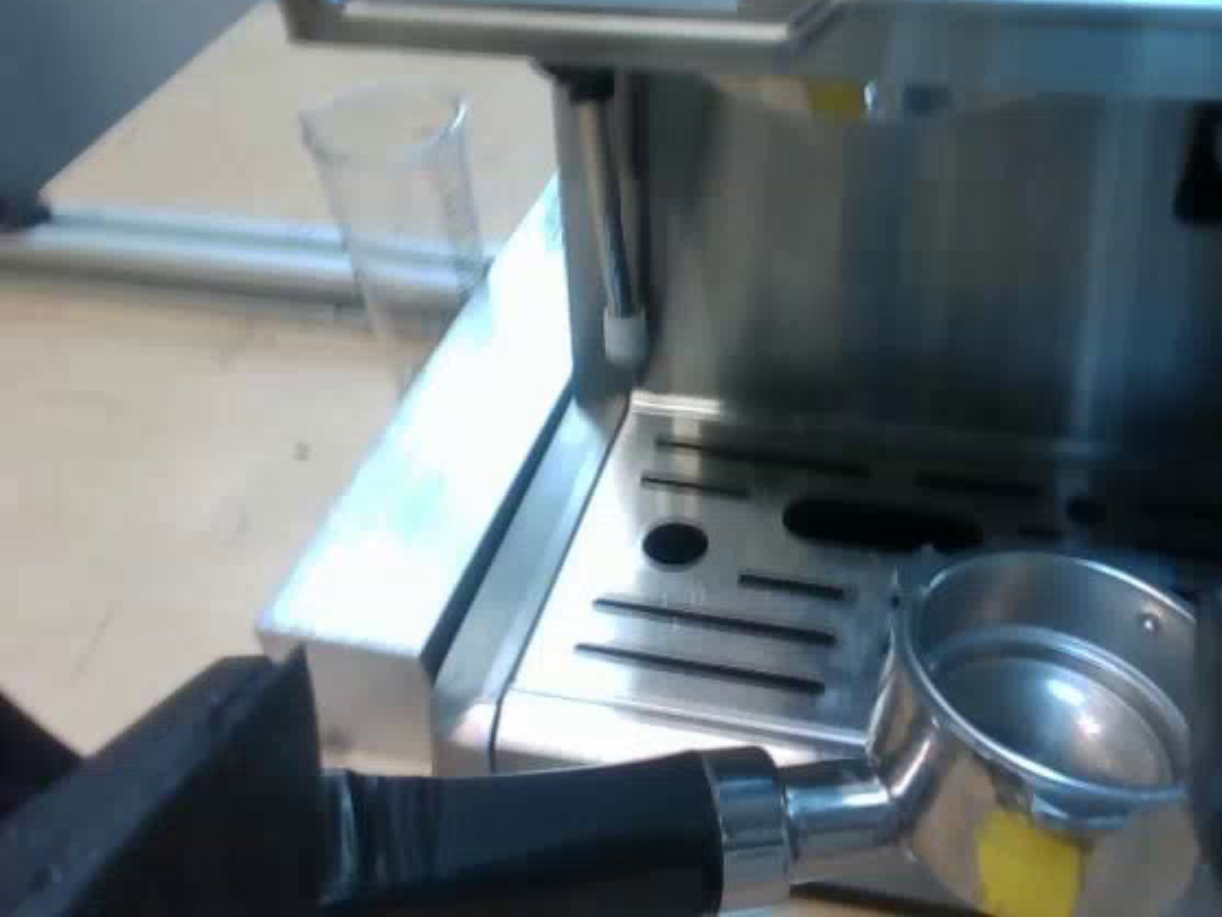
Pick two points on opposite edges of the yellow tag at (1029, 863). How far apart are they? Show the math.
Physical size ≈ 1.6 cm
Edges: (979, 863), (1080, 863)
Apparent size = 1080 − 979 = 101 px
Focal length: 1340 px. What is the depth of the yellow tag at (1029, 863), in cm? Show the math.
Depth = focal length × physical size / apparent size = 1340 × 1.6 / 101 = 21.2 cm
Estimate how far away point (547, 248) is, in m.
0.50
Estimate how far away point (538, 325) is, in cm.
46.8
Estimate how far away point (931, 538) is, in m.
0.37
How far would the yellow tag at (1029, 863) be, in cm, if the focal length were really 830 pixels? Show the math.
Depth = focal length × physical size / apparent size = 830 × 1.6 / 101 = 13.1 cm
